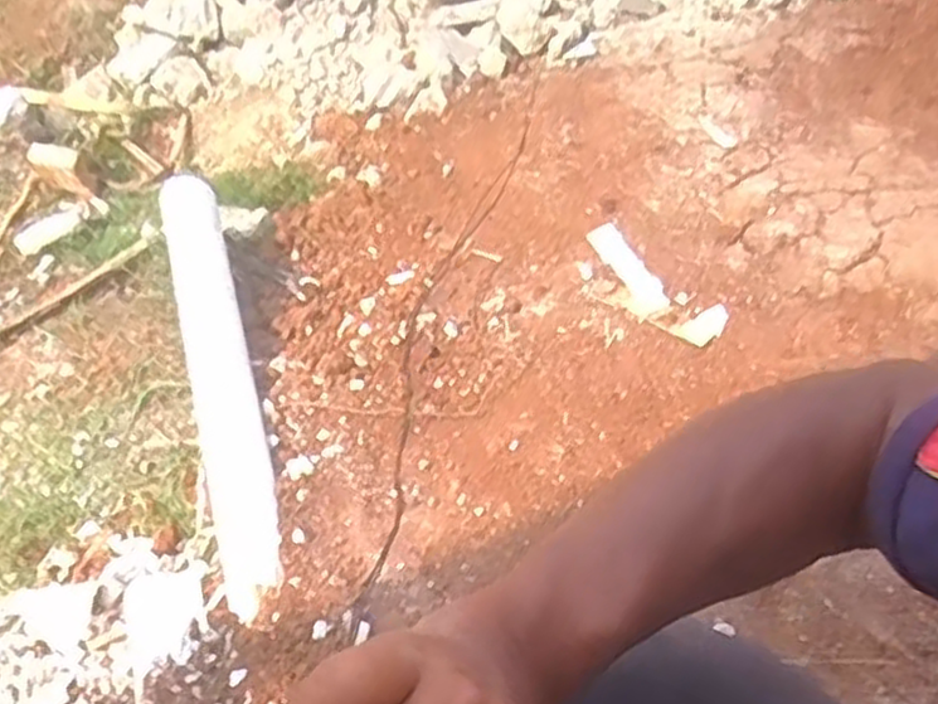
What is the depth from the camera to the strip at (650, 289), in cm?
137.9
